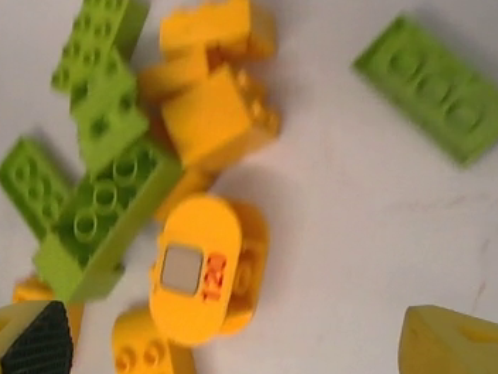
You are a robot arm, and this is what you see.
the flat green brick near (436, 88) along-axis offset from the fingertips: 14 centimeters
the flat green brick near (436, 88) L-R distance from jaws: right by 8 centimeters
